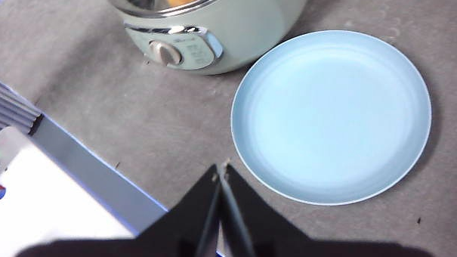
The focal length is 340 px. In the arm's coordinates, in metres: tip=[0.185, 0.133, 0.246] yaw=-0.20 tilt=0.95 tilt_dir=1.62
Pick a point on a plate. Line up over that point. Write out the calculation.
Plate: at (331, 116)
Where the gripper would land: (297, 255)
Offset right in the image ≈ 0.052 m
Offset up in the image ≈ 0.136 m
Image right, in the arm's axes = (cos(yaw), sin(yaw)) = (cos(-0.20), sin(-0.20)) = (0.980, -0.199)
Image up, in the arm's axes = (-sin(yaw), cos(yaw)) = (0.199, 0.980)
Move = offset right · image right + offset up · image up = 0.052 · (0.980, -0.199) + 0.136 · (0.199, 0.980) = (0.078, 0.123) m
Goal = tip + move = (0.185, 0.133) + (0.078, 0.123) = (0.263, 0.256) m
Distance to move = √(0.078² + 0.123²) = 0.146 m
Lined up before the move (within 0.02 m)? 0.146 ≥ 0.02, so no
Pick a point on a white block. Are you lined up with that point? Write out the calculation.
White block: at (33, 199)
Where the gripper would land: (297, 255)
Offset right in the image ≈ -0.357 m
Offset up in the image ≈ 0.085 m
Image right, in the arm's axes = (cos(yaw), sin(yaw)) = (cos(-0.20), sin(-0.20)) = (0.980, -0.199)
Image up, in the arm's axes = (-sin(yaw), cos(yaw)) = (0.199, 0.980)
Move = offset right · image right + offset up · image up = -0.357 · (0.980, -0.199) + 0.085 · (0.199, 0.980) = (-0.333, 0.154) m
Goal = tip + move = (0.185, 0.133) + (-0.333, 0.154) = (-0.148, 0.287) m
Distance to move = √((-0.333)² + 0.154²) = 0.367 m
Lined up (within 0.02 m)? 0.367 ≥ 0.02, so no
